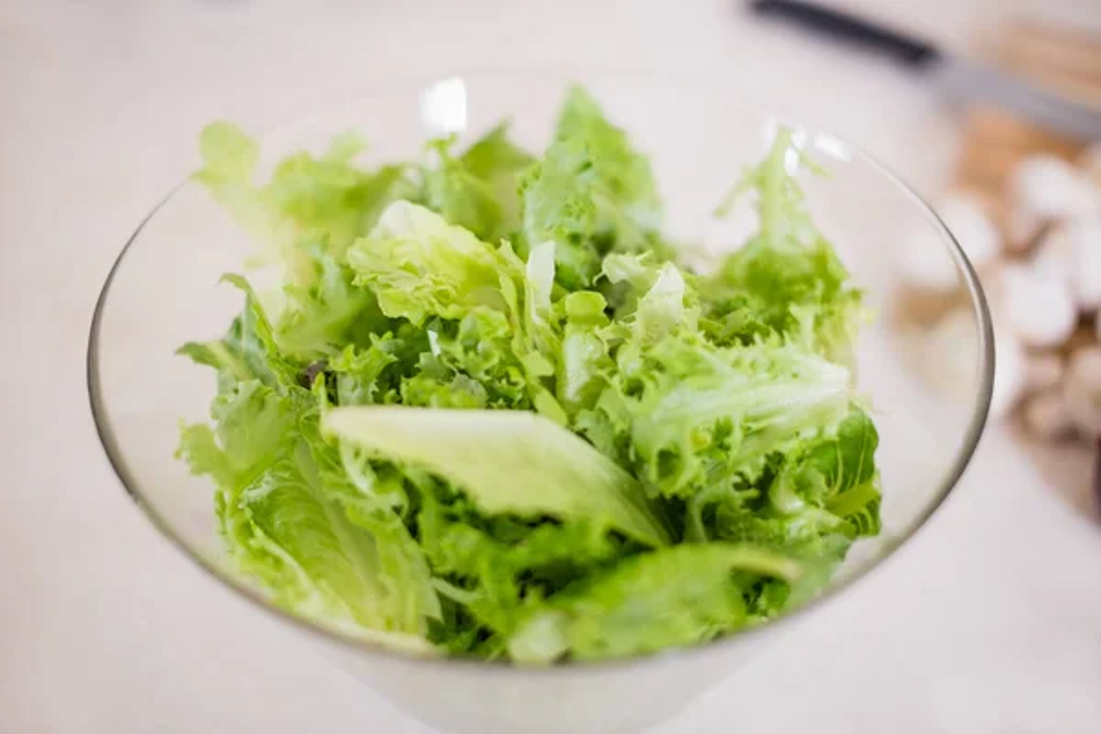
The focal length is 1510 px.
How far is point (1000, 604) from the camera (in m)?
0.500
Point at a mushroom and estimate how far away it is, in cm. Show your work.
Pixel: (1045, 197)
Edges: (1008, 226), (1076, 169)
Size in pixels = sqrt((1076 - 1008)^2 + (226 - 169)^2) = 89 px
Physical size: about 3.4 cm
Depth = focal length * physical size / size in pixels = 1510 * 3.4 / 89 = 57.7 cm
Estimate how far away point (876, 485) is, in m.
0.423
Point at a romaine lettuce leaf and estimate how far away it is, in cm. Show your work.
Pixel: (514, 467)
Edges: (331, 411), (661, 522)
Size in pixels = sqrt((661 - 331)^2 + (522 - 411)^2) = 348 px
Physical size: about 8.6 cm
Depth = focal length * physical size / size in pixels = 1510 * 8.6 / 348 = 37.3 cm
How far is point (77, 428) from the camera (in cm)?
53.7
